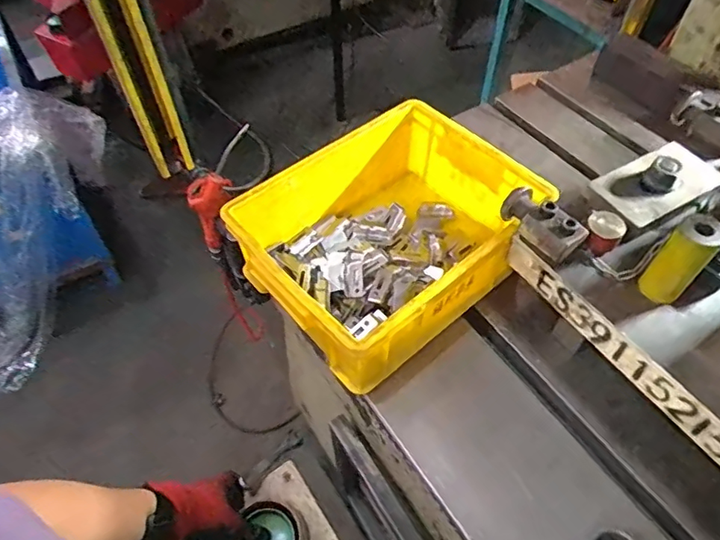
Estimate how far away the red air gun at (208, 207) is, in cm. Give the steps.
Edges: (224, 177), (209, 251)
Physical size: about 11.4 cm
Apparent size = sqrt((224 - 209)^2 + (251 - 177)^2) = 76 px
Focal length: about 530 px
Depth = focal length * physical size / apparent size = 530 * 11.4 / 76 = 79.5 cm
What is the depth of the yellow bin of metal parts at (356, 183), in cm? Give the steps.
Edges: (330, 370), (552, 184)
Physical size: about 37.6 cm
Apparent size = sqrt((552 - 330)^2 + (370 - 184)^2) = 290 px
Depth = focal length * physical size / apparent size = 530 * 37.6 / 290 = 68.7 cm
